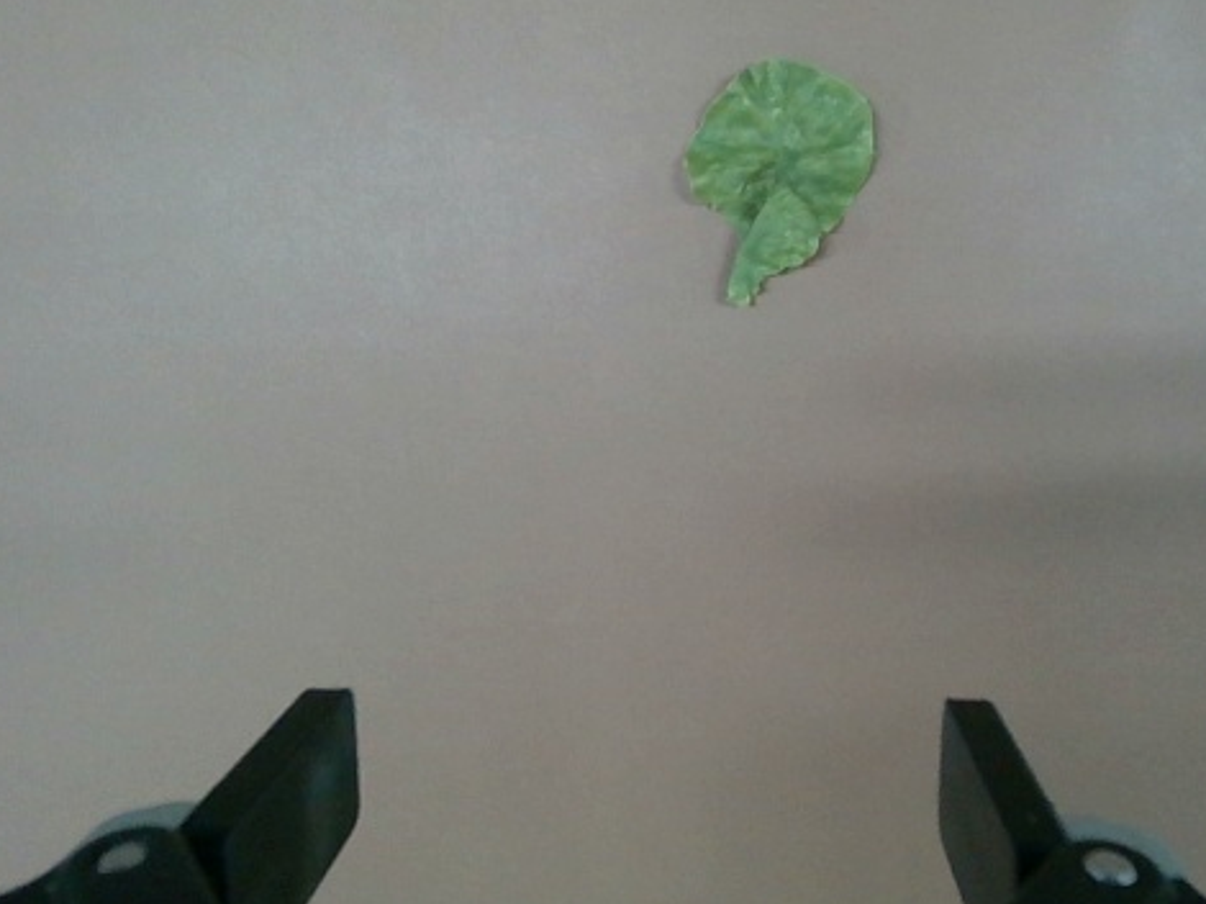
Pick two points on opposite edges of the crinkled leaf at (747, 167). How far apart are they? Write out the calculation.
Real span ≈ 10.0 cm
Opposite edges: (697, 137), (837, 222)
Span in the image = √((837 − 697)² + (222 − 137)²) = 164 px
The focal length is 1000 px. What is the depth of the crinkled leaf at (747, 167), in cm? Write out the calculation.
Distance from the camera = focal length × real span ÷ span in the image = 1000 × 10.0 ÷ 164 = 61.0 cm
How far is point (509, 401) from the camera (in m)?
0.623
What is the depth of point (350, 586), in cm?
63.3
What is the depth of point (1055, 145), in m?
0.610
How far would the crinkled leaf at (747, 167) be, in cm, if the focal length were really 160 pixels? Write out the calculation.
Distance from the camera = focal length × real span ÷ span in the image = 160 × 10.0 ÷ 164 = 9.8 cm
